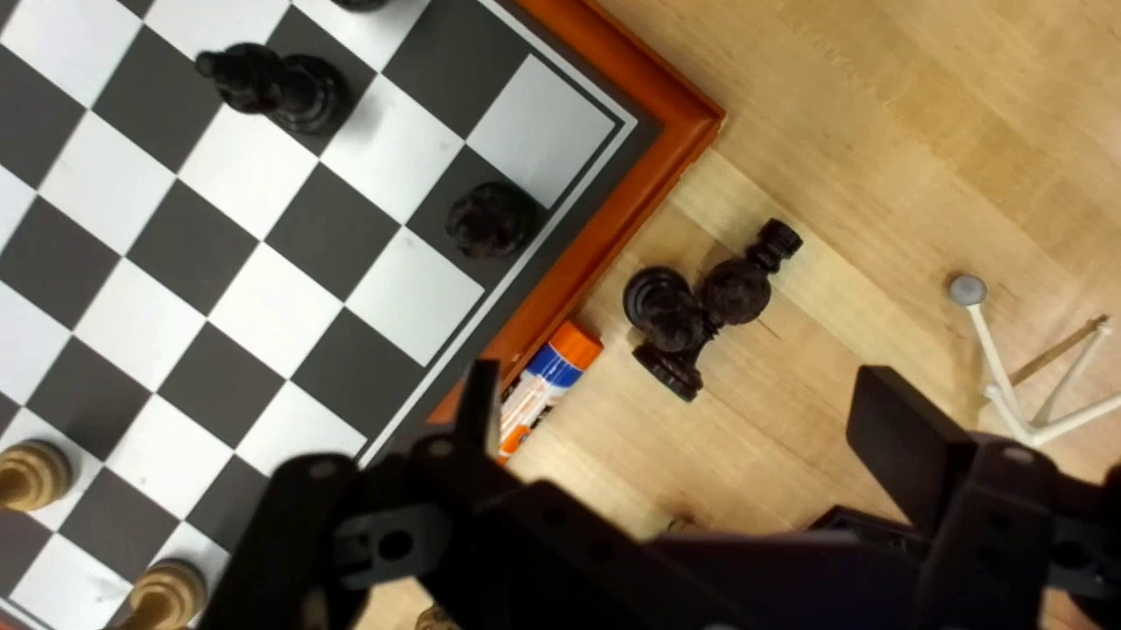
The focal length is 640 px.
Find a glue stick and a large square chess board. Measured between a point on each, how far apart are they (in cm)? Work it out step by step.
Glue stick: pixel (562, 360), depth ≈ 25.7 cm
Large square chess board: pixel (250, 309), depth ≈ 25.4 cm
Gap across the image ≈ 12.5 cm
Depth gap = 25.7 − 25.4 = 0.3 cm
Total distance = √(gap across the image² + depth gap²) = √(12.5² + 0.3²) = 12.5 cm
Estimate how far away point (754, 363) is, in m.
0.275
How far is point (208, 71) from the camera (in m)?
0.178
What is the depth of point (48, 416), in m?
0.264
